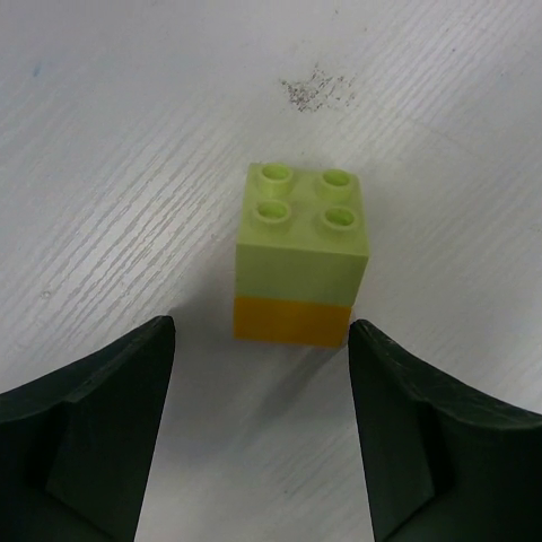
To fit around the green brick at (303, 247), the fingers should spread 1.3 inches.
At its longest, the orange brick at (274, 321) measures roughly 1.2 inches.
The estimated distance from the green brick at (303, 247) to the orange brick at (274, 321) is 1.1 inches.
